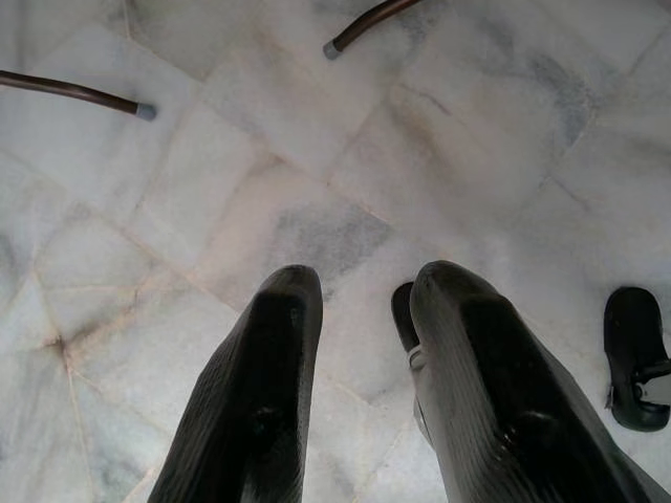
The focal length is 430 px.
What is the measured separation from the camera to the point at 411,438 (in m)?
0.649

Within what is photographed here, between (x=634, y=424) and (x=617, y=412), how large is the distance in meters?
0.024

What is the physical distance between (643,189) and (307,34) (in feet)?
1.927

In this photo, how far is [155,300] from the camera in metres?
0.719

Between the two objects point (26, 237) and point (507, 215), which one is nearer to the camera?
point (507, 215)

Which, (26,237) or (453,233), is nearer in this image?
(453,233)

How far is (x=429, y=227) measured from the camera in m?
0.668

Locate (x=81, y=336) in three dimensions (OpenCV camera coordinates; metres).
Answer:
(-0.441, 0.145, 0.733)

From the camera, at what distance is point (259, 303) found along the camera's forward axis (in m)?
0.077

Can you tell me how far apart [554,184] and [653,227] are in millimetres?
155

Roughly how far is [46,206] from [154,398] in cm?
39.9

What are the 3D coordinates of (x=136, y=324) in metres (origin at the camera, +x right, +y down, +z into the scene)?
(-0.339, 0.121, 0.721)

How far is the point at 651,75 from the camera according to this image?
2.138 feet

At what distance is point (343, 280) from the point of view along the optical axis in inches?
26.68

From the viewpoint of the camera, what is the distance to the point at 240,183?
71.6 centimetres

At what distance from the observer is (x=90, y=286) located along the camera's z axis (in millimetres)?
739

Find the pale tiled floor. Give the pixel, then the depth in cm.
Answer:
[314,157], 70.3 cm
